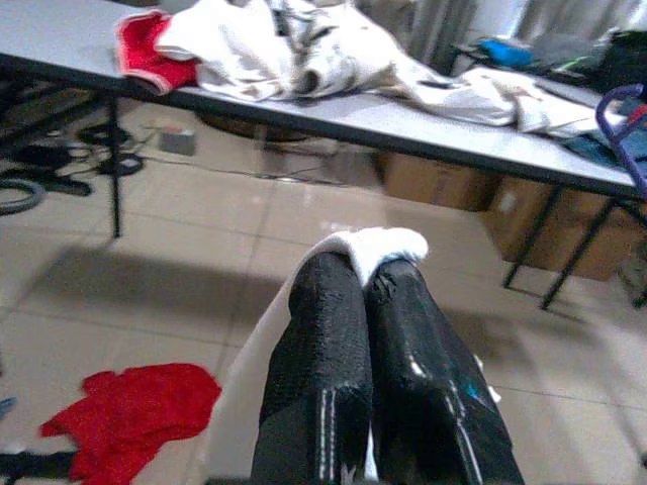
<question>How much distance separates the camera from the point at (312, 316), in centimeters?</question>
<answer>roughly 6.5 cm</answer>
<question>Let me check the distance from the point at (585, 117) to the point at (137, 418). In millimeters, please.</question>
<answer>roughly 1040 mm</answer>
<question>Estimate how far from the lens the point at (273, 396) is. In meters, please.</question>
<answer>roughly 0.060 m</answer>
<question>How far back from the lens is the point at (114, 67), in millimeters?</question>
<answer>roughly 540 mm</answer>
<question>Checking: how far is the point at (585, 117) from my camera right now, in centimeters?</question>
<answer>roughly 70.1 cm</answer>
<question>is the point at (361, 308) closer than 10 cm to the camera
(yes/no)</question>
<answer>yes</answer>
